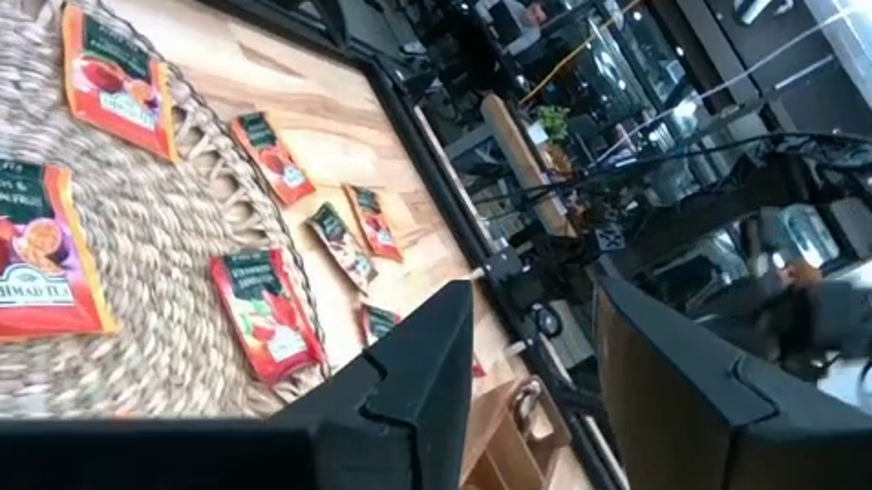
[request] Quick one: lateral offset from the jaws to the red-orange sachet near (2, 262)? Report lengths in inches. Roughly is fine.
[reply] Left by 7 inches
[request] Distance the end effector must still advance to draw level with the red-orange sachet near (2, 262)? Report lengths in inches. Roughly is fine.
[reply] 4 inches
